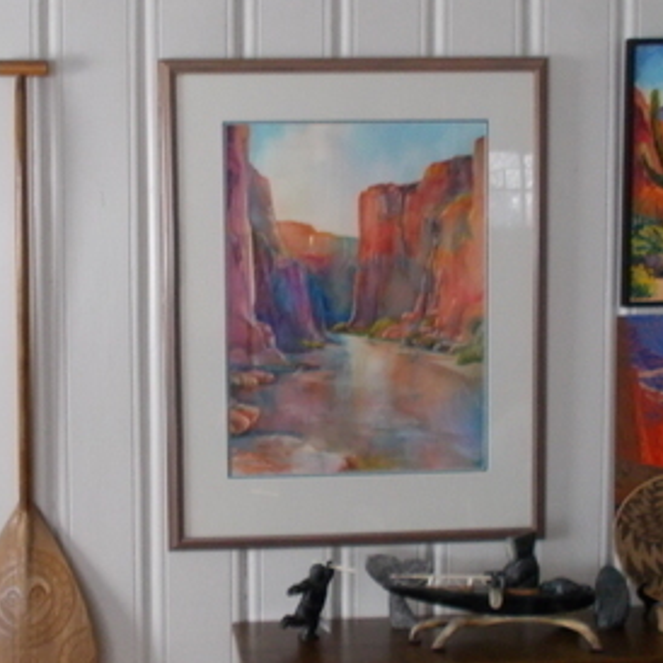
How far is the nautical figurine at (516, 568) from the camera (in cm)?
253.2
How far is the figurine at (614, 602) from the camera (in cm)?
265.5
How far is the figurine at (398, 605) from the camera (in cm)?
267.3
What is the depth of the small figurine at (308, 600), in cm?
258.6
